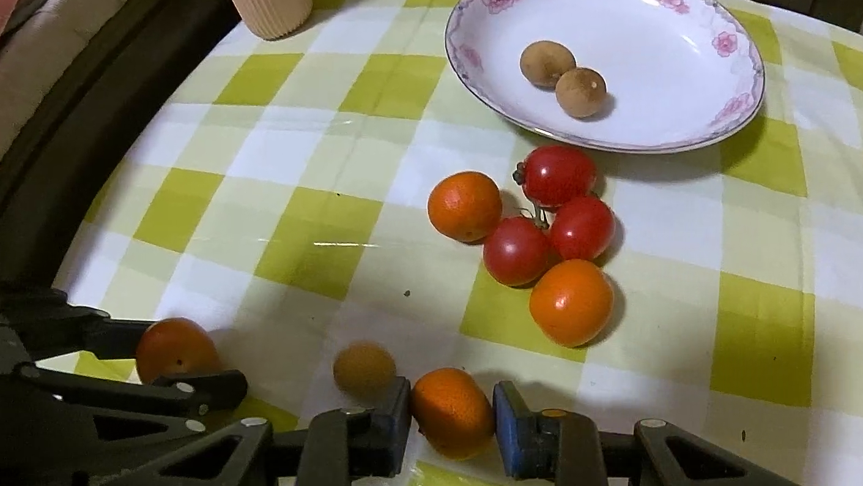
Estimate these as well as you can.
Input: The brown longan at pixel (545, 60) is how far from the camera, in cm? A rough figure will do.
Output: about 21 centimetres
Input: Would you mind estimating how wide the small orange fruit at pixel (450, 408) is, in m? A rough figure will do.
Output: about 0.02 metres
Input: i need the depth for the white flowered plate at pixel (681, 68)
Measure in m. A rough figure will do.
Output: about 0.22 metres
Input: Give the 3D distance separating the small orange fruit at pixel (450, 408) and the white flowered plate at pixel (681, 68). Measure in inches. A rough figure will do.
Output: about 9 inches
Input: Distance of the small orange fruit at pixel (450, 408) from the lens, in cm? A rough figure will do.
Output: about 12 centimetres
